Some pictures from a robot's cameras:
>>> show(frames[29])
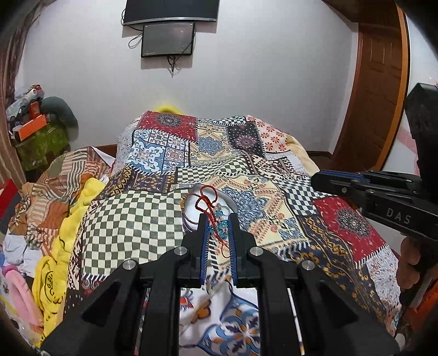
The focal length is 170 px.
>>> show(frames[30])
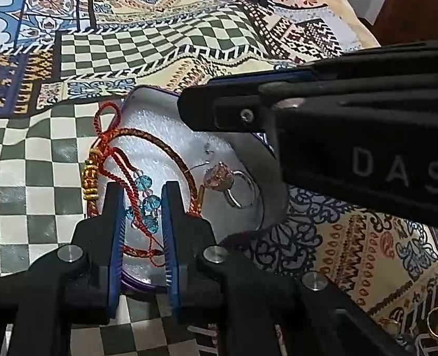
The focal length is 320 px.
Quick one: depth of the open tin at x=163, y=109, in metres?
Roughly 0.166 m.
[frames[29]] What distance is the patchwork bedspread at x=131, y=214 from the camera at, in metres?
Roughly 0.278 m.
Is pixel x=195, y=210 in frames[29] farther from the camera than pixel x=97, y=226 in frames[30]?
Yes.
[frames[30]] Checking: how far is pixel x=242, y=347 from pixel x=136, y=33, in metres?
Roughly 0.321 m.
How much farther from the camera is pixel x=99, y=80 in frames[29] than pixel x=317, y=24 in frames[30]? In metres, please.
0.479 m.
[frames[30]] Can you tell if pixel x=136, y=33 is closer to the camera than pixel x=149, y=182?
No.
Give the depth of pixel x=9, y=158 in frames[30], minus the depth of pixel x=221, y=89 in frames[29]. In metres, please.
-1.171 m.
